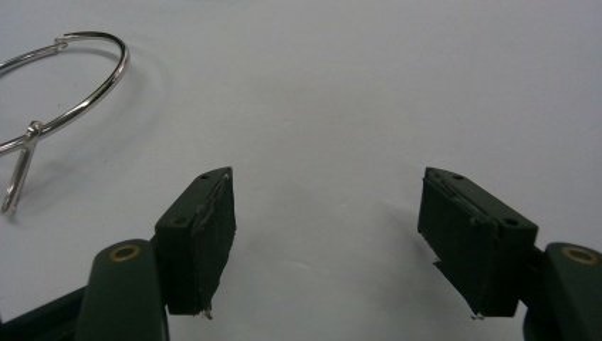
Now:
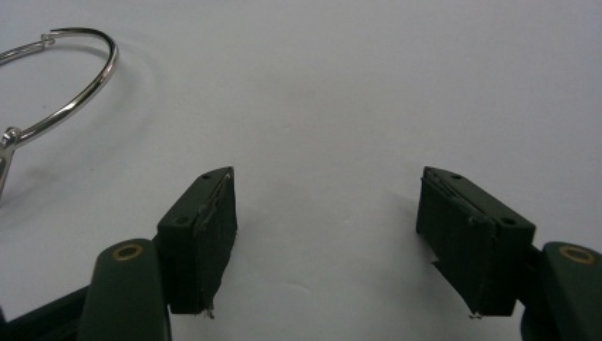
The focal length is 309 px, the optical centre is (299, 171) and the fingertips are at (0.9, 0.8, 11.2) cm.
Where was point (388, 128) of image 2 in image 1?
[384, 129]
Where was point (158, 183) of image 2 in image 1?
[167, 175]
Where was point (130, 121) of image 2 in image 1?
[140, 117]
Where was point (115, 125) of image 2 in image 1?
[126, 121]
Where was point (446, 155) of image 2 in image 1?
[442, 156]
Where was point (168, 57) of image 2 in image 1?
[175, 58]
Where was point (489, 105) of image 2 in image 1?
[480, 105]
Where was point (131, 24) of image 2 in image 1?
[140, 28]
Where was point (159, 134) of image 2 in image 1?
[167, 129]
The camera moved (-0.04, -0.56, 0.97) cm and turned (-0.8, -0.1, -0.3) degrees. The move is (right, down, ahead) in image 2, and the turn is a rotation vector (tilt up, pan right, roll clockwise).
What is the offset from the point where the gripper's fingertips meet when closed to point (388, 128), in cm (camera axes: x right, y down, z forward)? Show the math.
Match in image 1: (384, 129)
Lens distortion: small
Without the rotation = (384, 129) rotated by (0.8, 0.1, 0.3) degrees = (385, 125)
Parallax in x = 385 - 388 = -3 px, too small to triangulate
Estimated depth ≈ 12.7 cm
Right of the camera = (x - centre x) * depth / focal length = (388 - 299) * 12.7 / 309 = 3.7 cm
Down from the camera = (y - centre y) * depth / focal length = (128 - 171) * 12.7 / 309 = -1.8 cm
Offset = (right, down, depth) - fingertips = (3.7, -1.8, 12.7) - (0.9, 0.8, 11.2) = (2.8, -2.6, 1.5) cm
If I closed now, would that point be between the fingertips? no
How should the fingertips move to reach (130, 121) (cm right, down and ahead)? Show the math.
Match in image 1: (140, 117)
Lens distortion: small
Without the rotation = (140, 117) rotated by (0.8, 0.1, 0.3) degrees = (141, 112)
Parallax in x = 141 - 130 = 11 px
Pixels from centre = 141 - 299 = -158 px
Depth = (focal length * move right - pixels from centre * move ahead) / parallax = (309 * (-0.04) - (-158) * 0.97) / 11 = (-12.36 - (-153.26)) / 11 = 140.9 / 11 = 12.8 cm
Right of the camera = (x - centre x) * depth / focal length = (130 - 299) * 12.8 / 309 = -7.0 cm
Down from the camera = (y - centre y) * depth / focal length = (121 - 171) * 12.8 / 309 = -2.1 cm
Offset = (right, down, depth) - fingertips = (-7.0, -2.1, 12.8) - (0.9, 0.8, 11.2) = (-7.9, -2.9, 1.6) cm
If I closed now, would that point be between the fingertips? no
